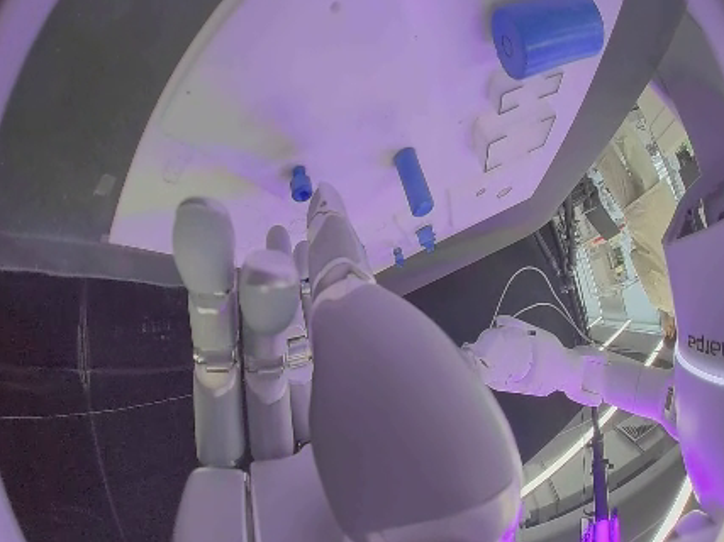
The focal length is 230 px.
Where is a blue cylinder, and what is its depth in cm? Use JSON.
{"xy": [406, 161], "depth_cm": 14.5}
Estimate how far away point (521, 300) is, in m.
0.676
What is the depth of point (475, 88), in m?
0.121
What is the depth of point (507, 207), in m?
0.346
